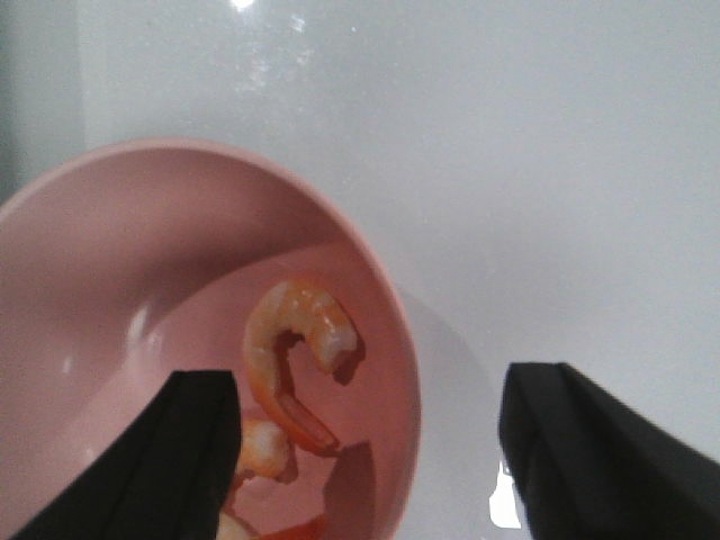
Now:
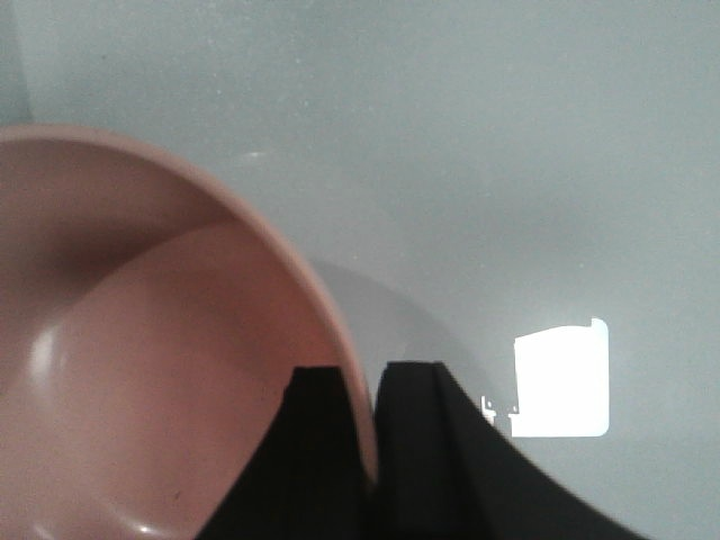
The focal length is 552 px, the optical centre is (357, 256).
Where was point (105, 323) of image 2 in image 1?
[125, 220]
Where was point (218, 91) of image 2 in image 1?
[241, 49]
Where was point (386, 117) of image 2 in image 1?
[384, 72]
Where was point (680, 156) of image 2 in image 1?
[640, 107]
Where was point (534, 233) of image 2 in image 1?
[513, 174]
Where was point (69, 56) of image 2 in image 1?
[116, 21]
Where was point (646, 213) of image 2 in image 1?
[612, 156]
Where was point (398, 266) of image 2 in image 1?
[391, 203]
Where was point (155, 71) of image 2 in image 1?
[188, 32]
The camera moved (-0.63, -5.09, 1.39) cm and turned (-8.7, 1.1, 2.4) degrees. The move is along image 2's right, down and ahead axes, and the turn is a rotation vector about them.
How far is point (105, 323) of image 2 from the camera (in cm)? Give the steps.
Match in image 1: (125, 220)
Lens distortion: small
Without the rotation = (125, 220) rotated by (8.7, -1.1, -2.4) degrees = (104, 144)
Parallax in y = 144 − 323 = -179 px
Pixels from centre = 144 − 256 = -112 px
Depth = (focal length × move down − pixels from centre × move ahead) / parallax = (552 × (-5.09) − (-112) × 1.39) / (-179) = (-2809.68 − (-155.68)) / (-179) = -2654 / (-179) = 14.8 cm
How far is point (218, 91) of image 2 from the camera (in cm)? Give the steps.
Match in image 1: (241, 49)
Lens distortion: small
Without the rotation = (241, 49) rotated by (8.7, -1.1, -2.4) degrees = (210, -49)
Parallax in y = -49 − 91 = -140 px
Pixels from centre = -49 − 256 = -305 px
Depth = (focal length × move down − pixels from centre × move ahead) / parallax = (552 × (-5.09) − (-305) × 1.39) / (-140) = (-2809.68 − (-423.95)) / (-140) = -2385.73 / (-140) = 17.0 cm
